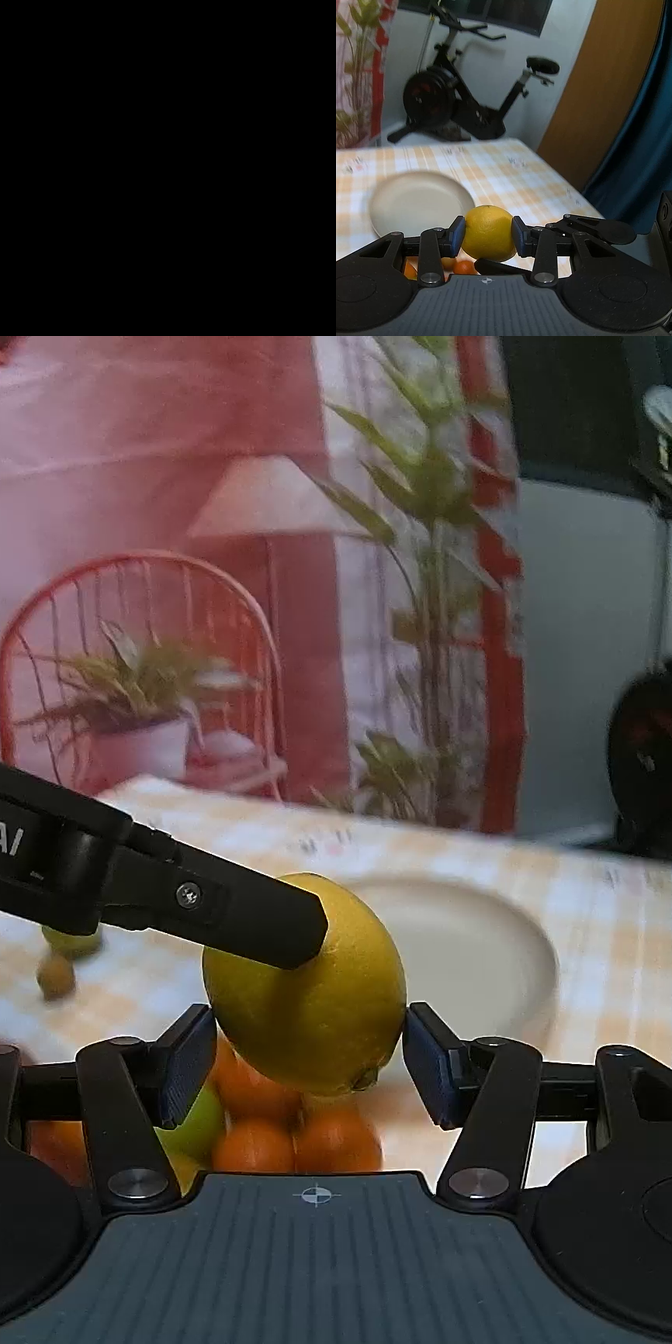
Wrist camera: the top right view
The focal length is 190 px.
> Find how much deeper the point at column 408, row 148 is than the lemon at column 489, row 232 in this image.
Around 333 mm
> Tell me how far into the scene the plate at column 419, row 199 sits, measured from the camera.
Around 345 mm
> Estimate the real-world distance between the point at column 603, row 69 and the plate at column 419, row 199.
Around 842 mm
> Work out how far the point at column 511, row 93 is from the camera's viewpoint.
Around 1136 mm
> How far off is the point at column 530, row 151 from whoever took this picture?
Around 682 mm
